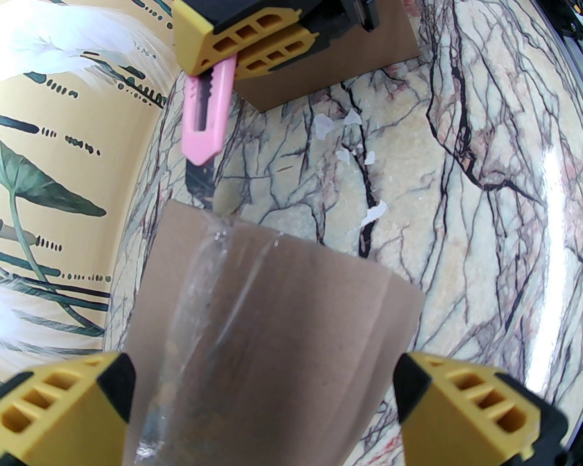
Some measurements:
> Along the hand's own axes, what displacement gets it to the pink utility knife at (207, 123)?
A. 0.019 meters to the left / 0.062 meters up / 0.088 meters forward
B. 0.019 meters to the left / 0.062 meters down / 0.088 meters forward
A.
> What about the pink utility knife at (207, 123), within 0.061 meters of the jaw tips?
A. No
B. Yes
A.
